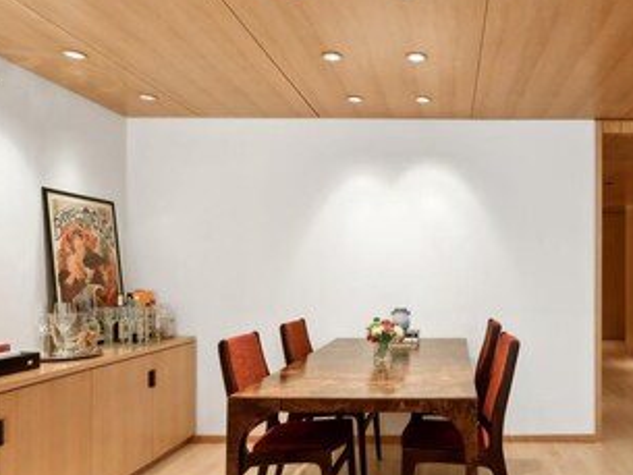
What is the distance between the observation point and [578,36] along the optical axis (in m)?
2.74

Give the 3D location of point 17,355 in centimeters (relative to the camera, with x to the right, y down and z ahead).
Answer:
(-136, 58, 311)

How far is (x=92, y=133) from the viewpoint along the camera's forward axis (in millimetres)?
4578

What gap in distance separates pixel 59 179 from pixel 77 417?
1.63m

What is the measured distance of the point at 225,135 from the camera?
4.84 meters

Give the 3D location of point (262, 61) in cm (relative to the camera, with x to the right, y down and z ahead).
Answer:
(-26, -98, 350)

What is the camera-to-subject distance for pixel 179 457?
171 inches

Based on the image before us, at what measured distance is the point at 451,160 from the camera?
14.6 ft

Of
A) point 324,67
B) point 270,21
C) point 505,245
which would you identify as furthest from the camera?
point 505,245

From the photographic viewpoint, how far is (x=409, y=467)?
2.45 metres

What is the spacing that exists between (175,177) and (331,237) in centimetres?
128

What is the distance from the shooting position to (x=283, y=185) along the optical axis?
4.72 meters

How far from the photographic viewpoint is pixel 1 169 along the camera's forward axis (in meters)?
3.74

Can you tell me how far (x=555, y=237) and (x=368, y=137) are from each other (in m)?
1.66

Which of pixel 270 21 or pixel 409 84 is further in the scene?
pixel 409 84

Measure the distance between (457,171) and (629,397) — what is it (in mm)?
3122

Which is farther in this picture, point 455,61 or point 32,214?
point 32,214

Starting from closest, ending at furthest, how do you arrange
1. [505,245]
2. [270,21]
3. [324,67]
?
[270,21] < [324,67] < [505,245]

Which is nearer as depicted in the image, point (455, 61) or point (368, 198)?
point (455, 61)

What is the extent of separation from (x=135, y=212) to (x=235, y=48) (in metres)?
2.03

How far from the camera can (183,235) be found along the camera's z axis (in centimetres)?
486

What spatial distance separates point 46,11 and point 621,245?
32.0 feet

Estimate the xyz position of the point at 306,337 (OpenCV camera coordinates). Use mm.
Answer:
(-44, 701, 4117)
